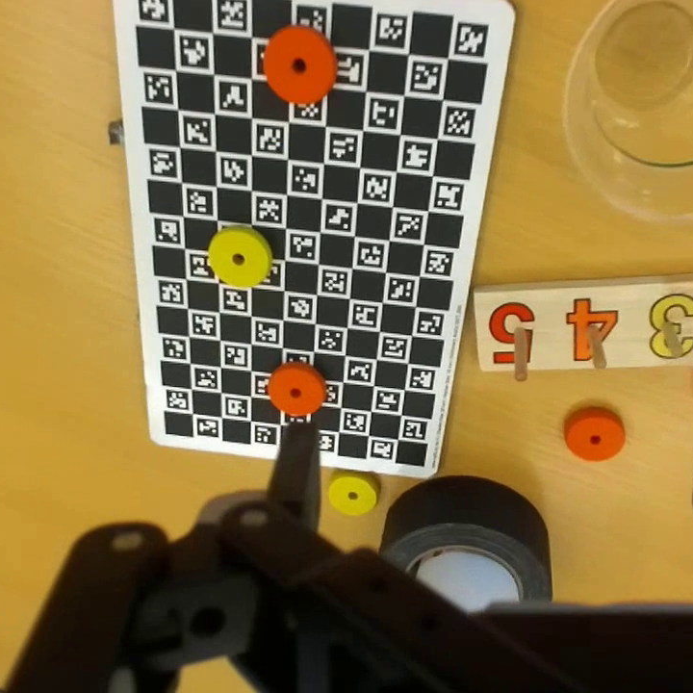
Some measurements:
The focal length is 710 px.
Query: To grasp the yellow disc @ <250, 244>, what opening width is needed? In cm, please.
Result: approximately 3.8 centimetres
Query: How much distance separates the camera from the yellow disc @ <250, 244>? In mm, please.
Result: approximately 401 millimetres
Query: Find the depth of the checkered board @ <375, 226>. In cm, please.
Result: approximately 39.9 centimetres
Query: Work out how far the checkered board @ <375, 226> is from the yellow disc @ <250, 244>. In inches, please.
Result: approximately 2.8 inches
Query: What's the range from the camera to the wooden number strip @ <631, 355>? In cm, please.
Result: approximately 41.2 centimetres
